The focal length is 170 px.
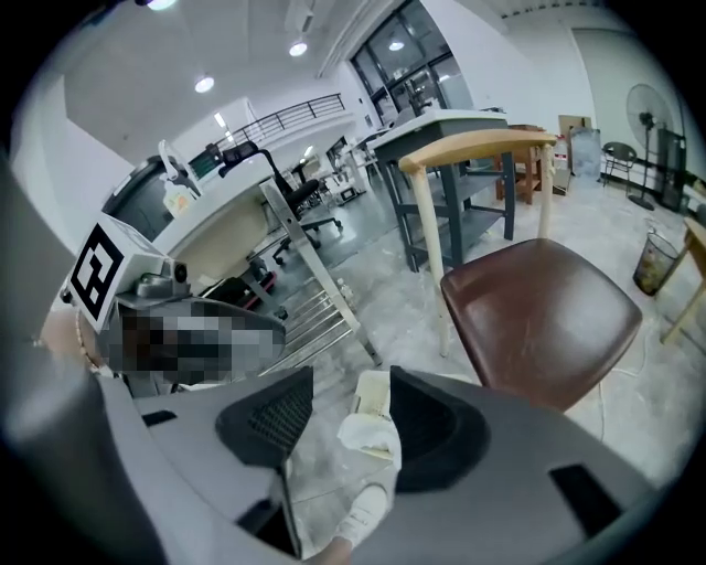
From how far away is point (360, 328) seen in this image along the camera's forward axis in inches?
21.44

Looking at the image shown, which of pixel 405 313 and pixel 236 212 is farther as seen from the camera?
pixel 405 313

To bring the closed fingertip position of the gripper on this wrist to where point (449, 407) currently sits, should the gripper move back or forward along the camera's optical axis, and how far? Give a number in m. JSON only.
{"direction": "back", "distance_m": 0.062}

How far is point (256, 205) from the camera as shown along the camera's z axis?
34.4 cm

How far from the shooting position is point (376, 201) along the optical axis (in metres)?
1.716

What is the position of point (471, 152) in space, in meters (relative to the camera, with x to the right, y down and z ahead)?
(0.240, -0.270, 0.239)

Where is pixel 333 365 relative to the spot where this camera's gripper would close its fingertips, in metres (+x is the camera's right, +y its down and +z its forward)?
(-0.084, 0.333, 0.661)

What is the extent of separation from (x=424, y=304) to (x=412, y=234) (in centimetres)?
39.1

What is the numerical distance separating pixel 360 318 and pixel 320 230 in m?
1.138

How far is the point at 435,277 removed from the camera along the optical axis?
0.366 metres

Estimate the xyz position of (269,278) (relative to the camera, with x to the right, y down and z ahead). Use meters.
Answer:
(-0.500, -0.049, 0.950)

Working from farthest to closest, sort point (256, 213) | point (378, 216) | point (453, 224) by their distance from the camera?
point (378, 216) > point (453, 224) > point (256, 213)

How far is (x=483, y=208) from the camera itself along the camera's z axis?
91.5 centimetres

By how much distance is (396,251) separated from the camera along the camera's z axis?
102.9 cm

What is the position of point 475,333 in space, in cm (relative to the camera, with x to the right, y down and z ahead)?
(20.3, 7.7, 23.2)

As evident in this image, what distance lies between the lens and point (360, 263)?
3.123 feet

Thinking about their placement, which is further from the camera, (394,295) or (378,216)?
(378,216)

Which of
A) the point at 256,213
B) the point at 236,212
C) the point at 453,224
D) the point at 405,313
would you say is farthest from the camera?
the point at 405,313

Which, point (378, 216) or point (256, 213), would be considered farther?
point (378, 216)

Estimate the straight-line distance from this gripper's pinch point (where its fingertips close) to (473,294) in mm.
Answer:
308

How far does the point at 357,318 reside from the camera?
93.6 cm

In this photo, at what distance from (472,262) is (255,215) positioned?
20.97 inches

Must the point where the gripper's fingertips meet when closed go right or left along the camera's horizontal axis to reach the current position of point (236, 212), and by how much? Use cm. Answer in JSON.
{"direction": "left", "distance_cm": 24.9}

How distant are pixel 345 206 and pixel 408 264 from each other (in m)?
1.474

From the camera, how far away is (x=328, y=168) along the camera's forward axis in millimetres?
5282

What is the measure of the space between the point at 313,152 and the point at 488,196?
5.990 m

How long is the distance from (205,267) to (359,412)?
0.617 meters
